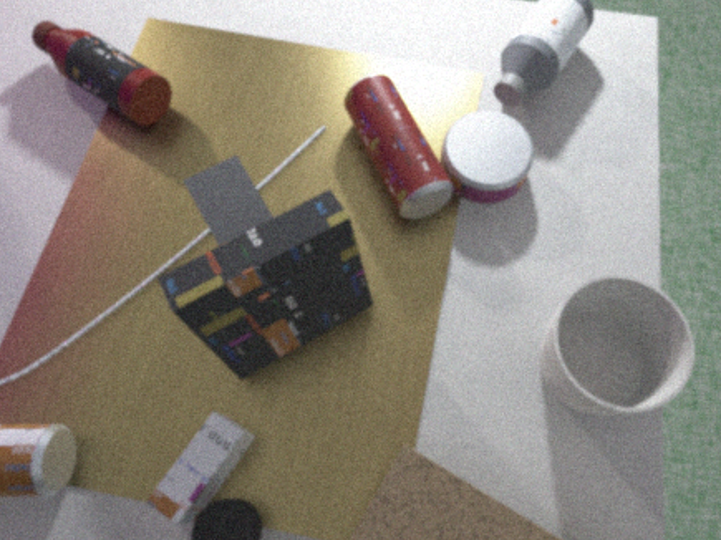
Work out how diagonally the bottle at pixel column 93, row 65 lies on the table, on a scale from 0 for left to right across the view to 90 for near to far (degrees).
35°

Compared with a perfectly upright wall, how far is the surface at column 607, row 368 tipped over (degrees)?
90°

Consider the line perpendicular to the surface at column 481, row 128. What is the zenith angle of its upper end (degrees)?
0°

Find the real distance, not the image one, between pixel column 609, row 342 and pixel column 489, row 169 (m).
0.184 m

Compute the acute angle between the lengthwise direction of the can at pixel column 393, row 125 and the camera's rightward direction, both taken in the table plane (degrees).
66°

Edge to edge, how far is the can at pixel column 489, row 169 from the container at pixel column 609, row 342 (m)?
0.117 m

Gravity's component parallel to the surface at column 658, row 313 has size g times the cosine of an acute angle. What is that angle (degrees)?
4°

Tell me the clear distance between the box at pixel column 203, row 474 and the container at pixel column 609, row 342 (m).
0.238 m

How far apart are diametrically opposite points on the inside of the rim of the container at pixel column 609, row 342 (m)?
0.098 m

